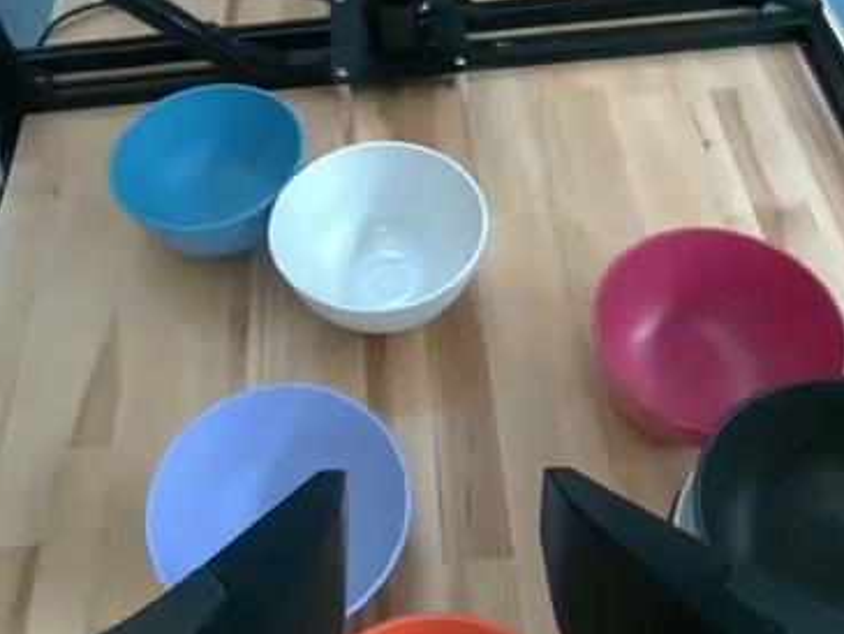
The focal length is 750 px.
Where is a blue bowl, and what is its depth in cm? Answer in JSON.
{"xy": [211, 151], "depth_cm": 61.9}
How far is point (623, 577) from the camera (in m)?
0.08
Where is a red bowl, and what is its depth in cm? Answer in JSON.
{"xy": [720, 325], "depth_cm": 52.2}
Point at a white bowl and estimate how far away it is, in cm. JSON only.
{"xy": [380, 230], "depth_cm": 57.5}
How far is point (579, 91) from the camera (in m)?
0.67
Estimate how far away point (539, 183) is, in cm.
62.0
